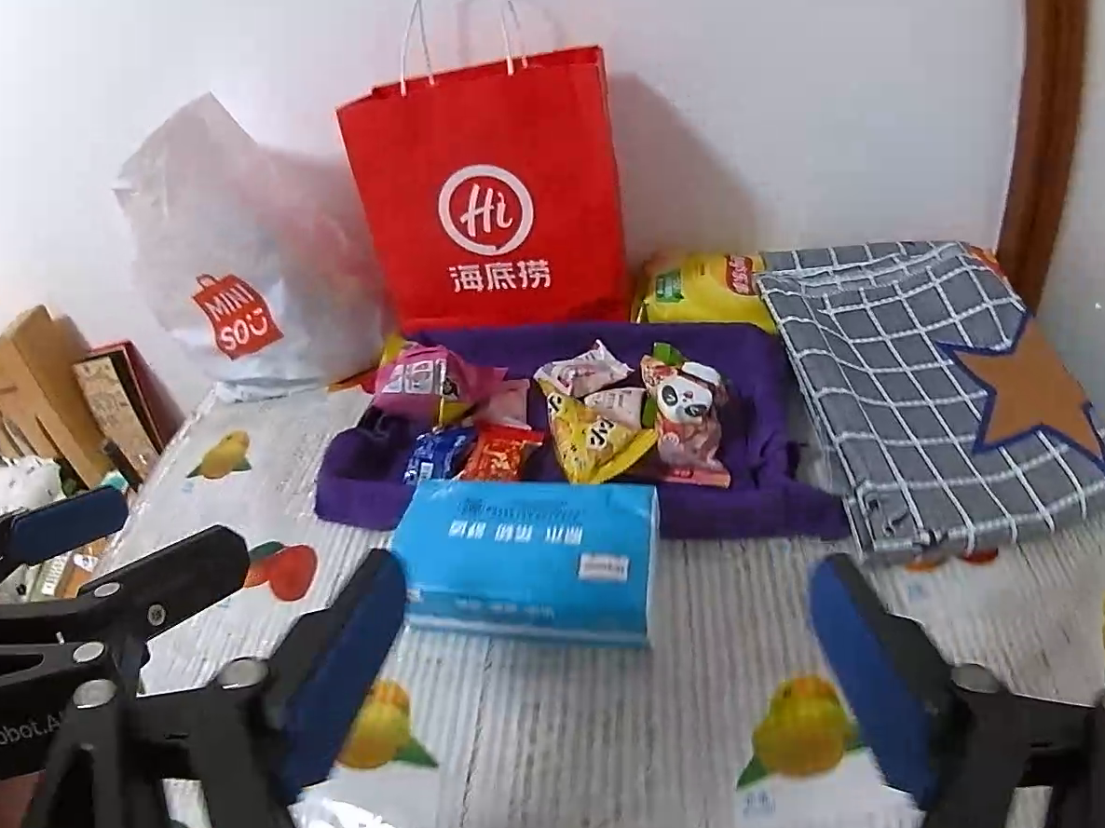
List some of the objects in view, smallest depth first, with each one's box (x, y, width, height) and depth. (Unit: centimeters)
blue box: [390, 481, 268, 165]; 30.0 cm
yellow snack bag: [541, 382, 115, 102]; 37.6 cm
panda snack package: [640, 344, 90, 144]; 38.8 cm
purple towel: [316, 322, 533, 216]; 38.9 cm
red snack packet: [457, 425, 87, 57]; 41.6 cm
blue snack packet: [402, 427, 74, 58]; 41.8 cm
red paper bag: [337, 47, 292, 286]; 45.9 cm
white plastic bag: [115, 95, 271, 304]; 46.2 cm
panda snack package: [535, 340, 98, 60]; 49.3 cm
yellow snack bag: [634, 253, 142, 80]; 54.4 cm

